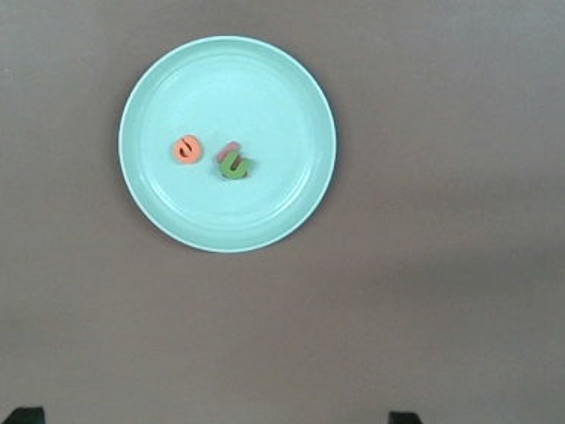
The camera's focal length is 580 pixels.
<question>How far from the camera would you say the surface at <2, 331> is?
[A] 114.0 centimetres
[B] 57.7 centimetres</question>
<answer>B</answer>
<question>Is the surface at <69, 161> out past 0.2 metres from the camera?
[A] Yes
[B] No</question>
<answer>A</answer>
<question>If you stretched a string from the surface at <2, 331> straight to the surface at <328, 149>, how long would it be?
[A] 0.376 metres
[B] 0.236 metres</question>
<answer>A</answer>
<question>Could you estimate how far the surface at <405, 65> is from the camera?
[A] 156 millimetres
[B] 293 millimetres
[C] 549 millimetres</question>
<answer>C</answer>
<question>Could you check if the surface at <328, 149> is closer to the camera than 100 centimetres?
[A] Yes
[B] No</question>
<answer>A</answer>
